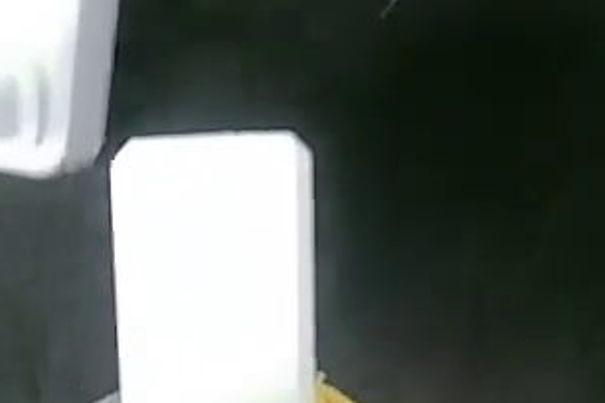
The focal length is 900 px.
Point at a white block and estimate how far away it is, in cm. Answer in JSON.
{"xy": [212, 210], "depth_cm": 10.4}
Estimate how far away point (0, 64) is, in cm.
13.1
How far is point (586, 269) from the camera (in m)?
0.14
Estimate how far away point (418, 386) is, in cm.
15.2
